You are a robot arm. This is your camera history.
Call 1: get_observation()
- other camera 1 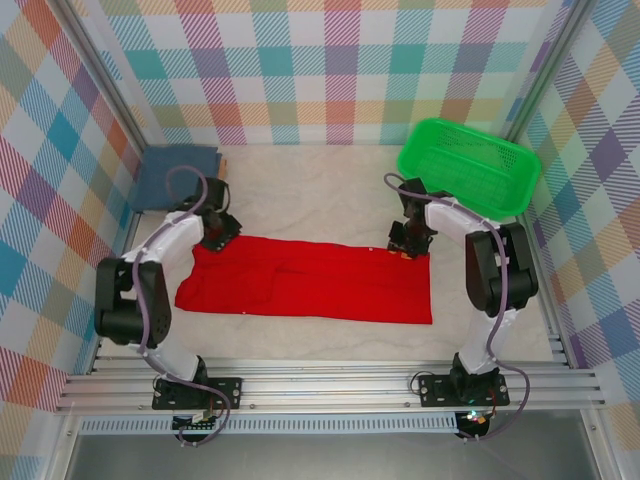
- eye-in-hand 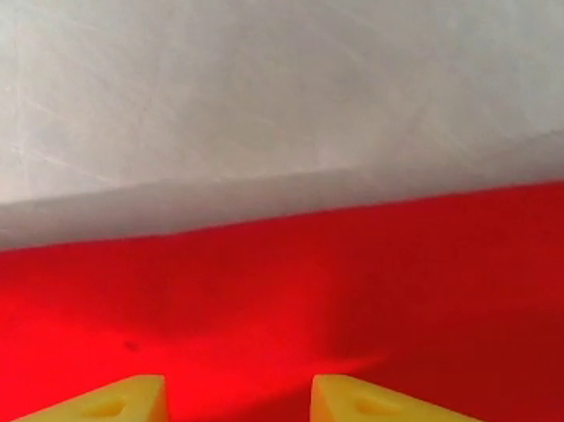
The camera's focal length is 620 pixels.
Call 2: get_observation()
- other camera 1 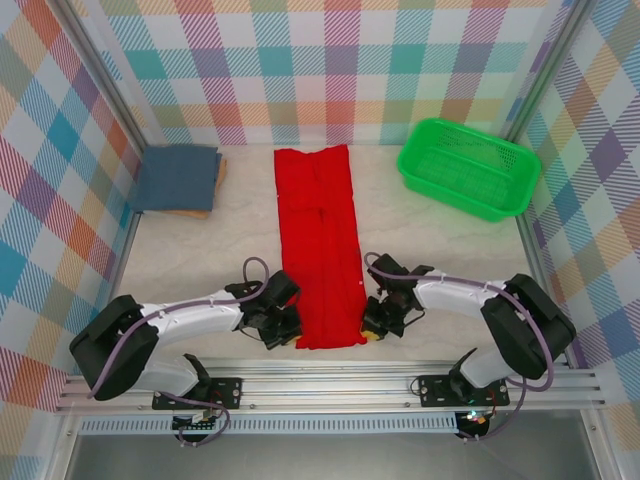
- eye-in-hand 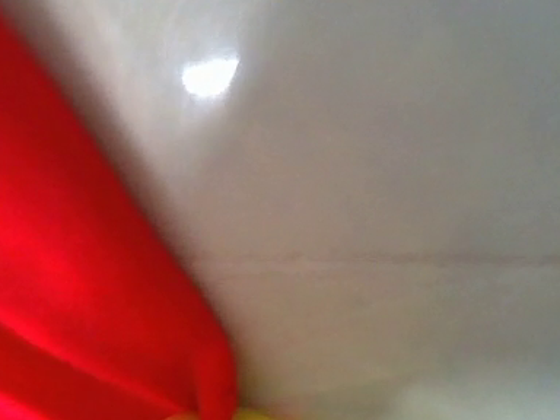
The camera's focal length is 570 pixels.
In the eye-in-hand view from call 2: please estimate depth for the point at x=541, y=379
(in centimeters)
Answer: 6.5 cm.
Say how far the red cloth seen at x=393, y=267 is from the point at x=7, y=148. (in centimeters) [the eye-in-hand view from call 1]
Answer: They're about 6.9 cm apart.
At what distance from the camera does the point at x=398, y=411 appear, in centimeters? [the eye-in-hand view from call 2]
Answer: About 7.8 cm.
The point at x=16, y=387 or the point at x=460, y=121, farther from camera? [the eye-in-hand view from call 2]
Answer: The point at x=16, y=387, I'd say.
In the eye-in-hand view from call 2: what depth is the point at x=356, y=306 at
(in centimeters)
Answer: Approximately 6.5 cm.
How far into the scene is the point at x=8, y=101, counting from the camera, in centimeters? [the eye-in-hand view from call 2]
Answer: It's 6.2 cm away.
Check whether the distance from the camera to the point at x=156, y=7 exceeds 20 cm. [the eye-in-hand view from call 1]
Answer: No
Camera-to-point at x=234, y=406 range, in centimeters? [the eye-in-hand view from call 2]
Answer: The depth is 8.7 cm.
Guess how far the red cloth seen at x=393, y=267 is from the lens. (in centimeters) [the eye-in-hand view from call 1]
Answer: The depth is 9.9 cm.
